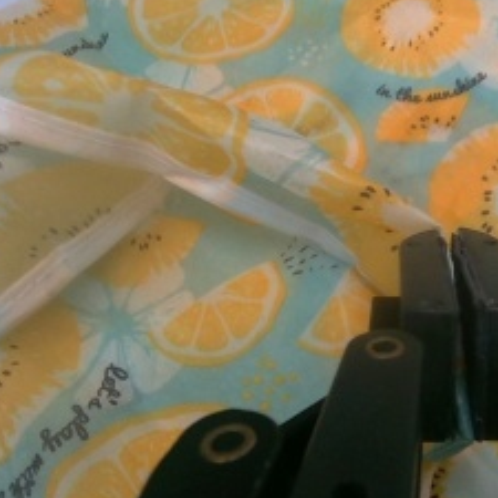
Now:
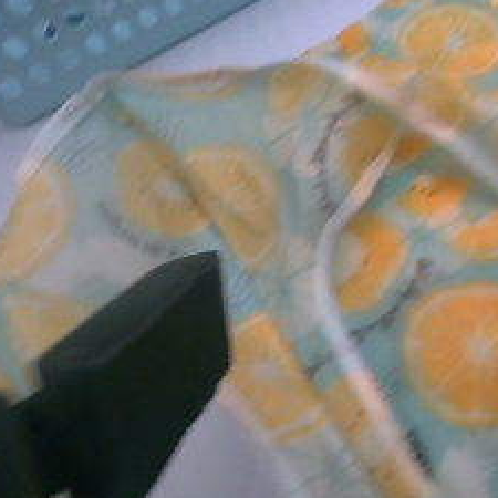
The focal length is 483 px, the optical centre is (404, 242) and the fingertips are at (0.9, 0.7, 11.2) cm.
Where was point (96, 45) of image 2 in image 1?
out of view
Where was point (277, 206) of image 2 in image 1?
out of view
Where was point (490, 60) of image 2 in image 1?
[265, 31]
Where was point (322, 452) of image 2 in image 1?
out of view
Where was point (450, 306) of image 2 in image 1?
[134, 453]
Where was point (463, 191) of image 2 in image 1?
[203, 229]
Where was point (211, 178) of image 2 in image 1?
out of view
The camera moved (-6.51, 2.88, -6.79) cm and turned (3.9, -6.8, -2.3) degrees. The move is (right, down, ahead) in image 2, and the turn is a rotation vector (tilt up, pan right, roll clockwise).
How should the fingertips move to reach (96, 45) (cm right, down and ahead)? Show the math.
In image 1: out of view, so can't triangulate
Estimated depth ≈ 24.3 cm
Right of the camera ≈ -15.7 cm
Down from the camera ≈ -10.0 cm
Offset = (right, down, depth) − fingertips = (-15.7, -10.0, 24.3) − (0.9, 0.7, 11.2) = (-16.6, -10.7, 13.1) cm
Between the fingers? no
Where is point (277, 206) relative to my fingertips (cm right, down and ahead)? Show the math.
In image 1: out of view, so can't triangulate
Estimated depth ≈ 19.9 cm
Right of the camera = (x − centre x) × depth / focal length = (277 − 404) × 19.9 / 483 = -5.2 cm
Down from the camera = (y − centre y) × depth / focal length = (206 − 242) × 19.9 / 483 = -1.5 cm
Offset = (right, down, depth) − fingertips = (-5.2, -1.5, 19.9) − (0.9, 0.7, 11.2) = (-6.1, -2.2, 8.7) cm
Between the fingers? no
